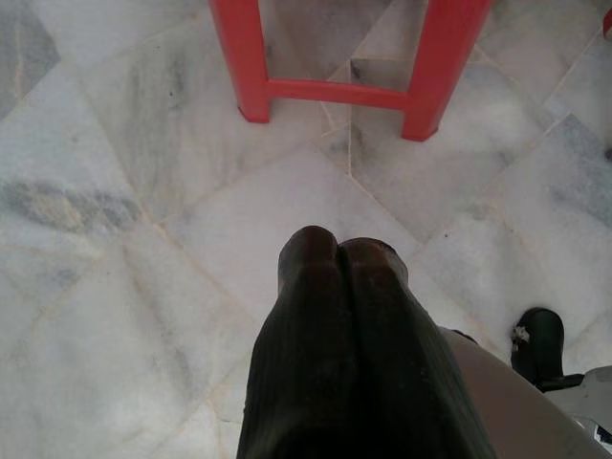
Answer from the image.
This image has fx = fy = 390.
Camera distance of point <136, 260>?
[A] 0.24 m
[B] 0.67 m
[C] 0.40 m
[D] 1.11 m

B

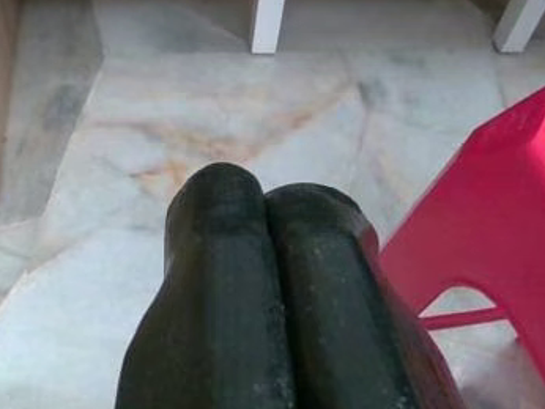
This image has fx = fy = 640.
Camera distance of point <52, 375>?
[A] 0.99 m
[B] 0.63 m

B

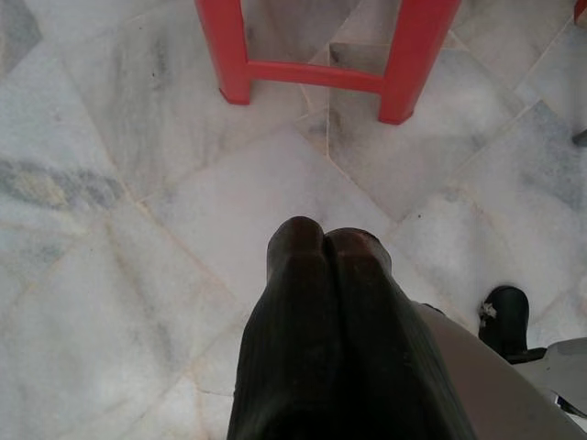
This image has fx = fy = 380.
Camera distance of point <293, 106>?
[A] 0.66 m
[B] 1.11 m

A

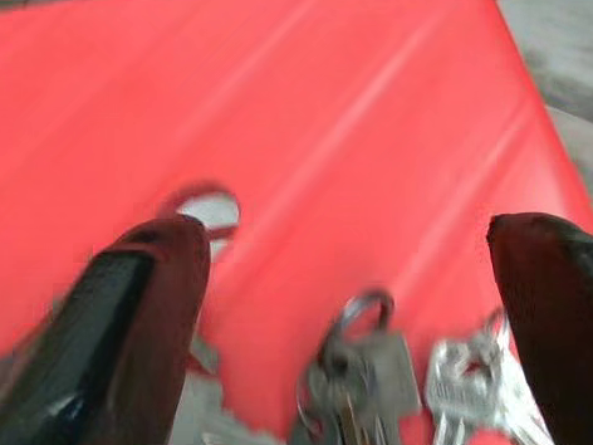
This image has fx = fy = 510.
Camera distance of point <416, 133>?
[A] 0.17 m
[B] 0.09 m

A

